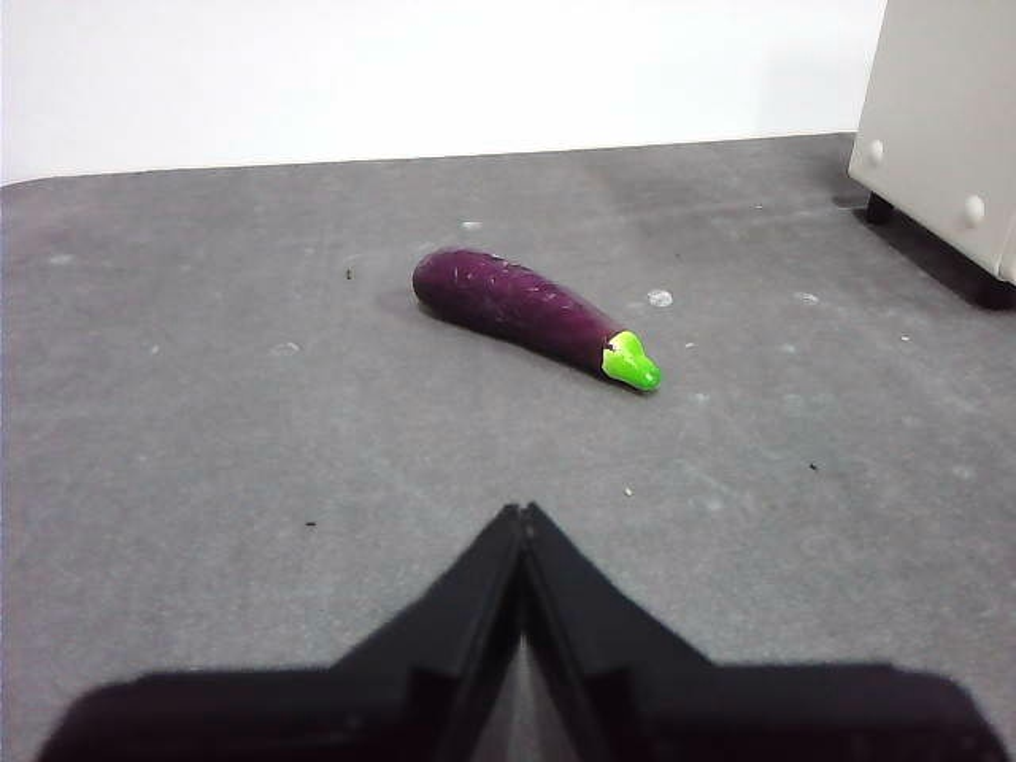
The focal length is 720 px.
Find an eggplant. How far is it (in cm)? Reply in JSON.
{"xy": [481, 292], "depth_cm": 40.1}
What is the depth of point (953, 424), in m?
0.339
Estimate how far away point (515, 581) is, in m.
0.107
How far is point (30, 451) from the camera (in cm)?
33.4
